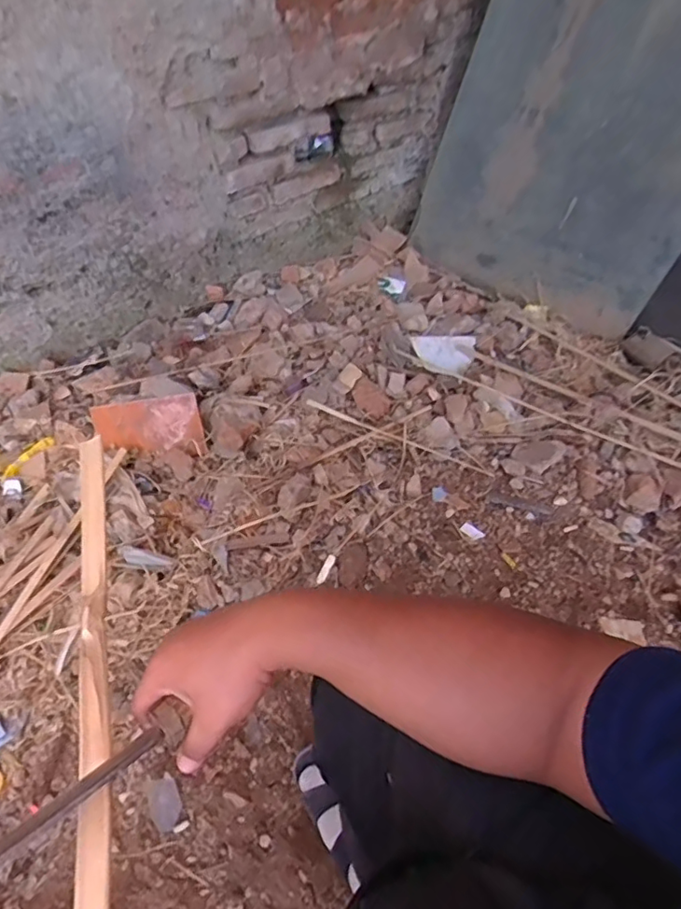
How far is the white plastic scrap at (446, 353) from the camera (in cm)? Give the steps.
Edge pixels: (411, 343), (475, 343)
Physical size ≈ 15.5 cm
Size in pixels = 475 - 411 = 64 px
Focal length ≈ 560 px
Distance from the camera = focal length * physical size / size in pixels = 560 * 15.5 / 64 = 135.6 cm
